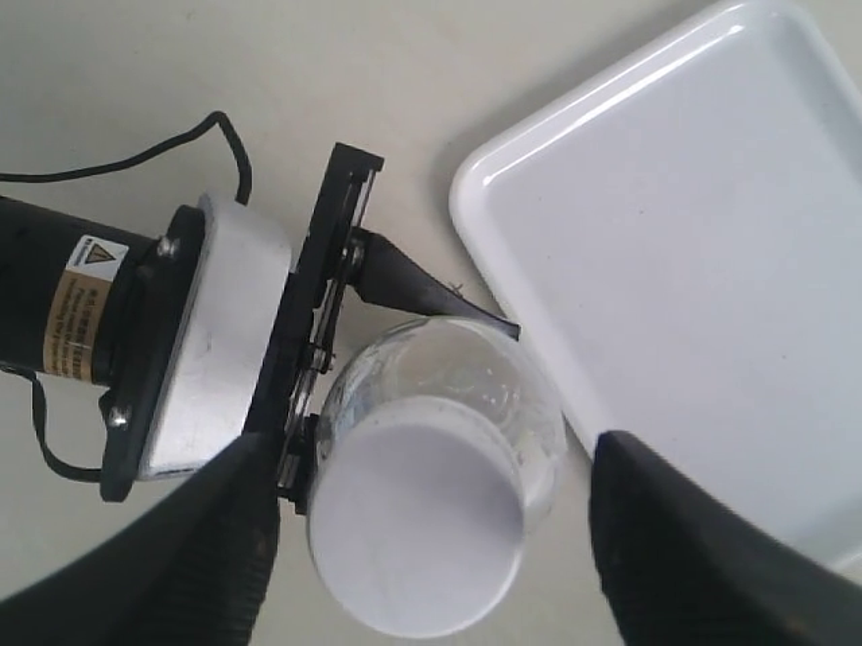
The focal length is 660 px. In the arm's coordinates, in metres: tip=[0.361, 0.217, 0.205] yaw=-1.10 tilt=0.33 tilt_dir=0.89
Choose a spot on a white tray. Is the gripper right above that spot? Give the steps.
White tray: at (663, 225)
Spot straight below the gripper: (438, 484)
Offset right in the image ~ 0.088 m
Offset up in the image ~ 0.061 m
Image right, in the arm's axes = (cos(yaw), sin(yaw)) = (cos(-1.10), sin(-1.10)) = (0.454, -0.891)
Image up, in the arm's axes = (-sin(yaw), cos(yaw)) = (0.891, 0.454)
Move = offset right * image right + offset up * image up = 0.088 * (0.454, -0.891) + 0.061 * (0.891, 0.454) = (0.094, -0.051) m
Target = tip + move = (0.361, 0.217) + (0.094, -0.051) = (0.455, 0.166) m
Length of the move = sqrt(0.094**2 + (-0.051)**2) = 0.107 m
Lined up (within 0.02 m)? 0.107 >= 0.02, so no
